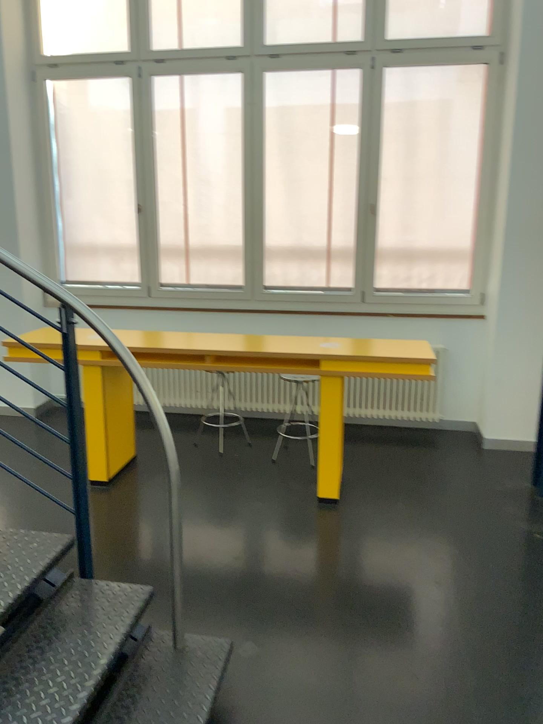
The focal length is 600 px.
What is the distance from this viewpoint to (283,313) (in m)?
4.86

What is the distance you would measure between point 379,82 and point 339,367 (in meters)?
2.41

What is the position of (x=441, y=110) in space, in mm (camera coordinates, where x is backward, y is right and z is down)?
(-4434, 1257, -1794)

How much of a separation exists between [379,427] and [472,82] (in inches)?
103

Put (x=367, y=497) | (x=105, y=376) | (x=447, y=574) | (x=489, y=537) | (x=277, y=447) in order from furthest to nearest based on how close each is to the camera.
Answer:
(x=277, y=447) > (x=105, y=376) > (x=367, y=497) > (x=489, y=537) > (x=447, y=574)

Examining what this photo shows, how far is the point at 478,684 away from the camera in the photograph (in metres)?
2.12

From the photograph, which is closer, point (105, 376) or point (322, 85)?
point (105, 376)

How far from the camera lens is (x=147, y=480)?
3.77 m

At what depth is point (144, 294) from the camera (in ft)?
16.3

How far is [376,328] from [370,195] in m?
1.02

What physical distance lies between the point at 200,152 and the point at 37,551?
11.8ft

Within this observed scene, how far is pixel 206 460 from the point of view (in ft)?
13.4

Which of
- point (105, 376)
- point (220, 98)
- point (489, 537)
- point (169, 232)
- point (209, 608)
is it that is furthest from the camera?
point (169, 232)

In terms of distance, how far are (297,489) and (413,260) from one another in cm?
210

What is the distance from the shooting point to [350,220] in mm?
4730

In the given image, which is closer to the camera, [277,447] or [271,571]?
[271,571]

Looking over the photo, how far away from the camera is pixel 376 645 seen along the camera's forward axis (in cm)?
232

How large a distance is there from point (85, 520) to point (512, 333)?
122 inches

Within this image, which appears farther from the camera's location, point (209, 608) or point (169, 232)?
point (169, 232)

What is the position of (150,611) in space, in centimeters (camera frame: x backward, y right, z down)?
(-244, -49, 104)

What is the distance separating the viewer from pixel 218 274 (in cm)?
500

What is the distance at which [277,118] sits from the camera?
4.64 metres

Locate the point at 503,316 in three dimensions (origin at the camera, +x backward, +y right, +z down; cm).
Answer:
(-414, 160, -26)
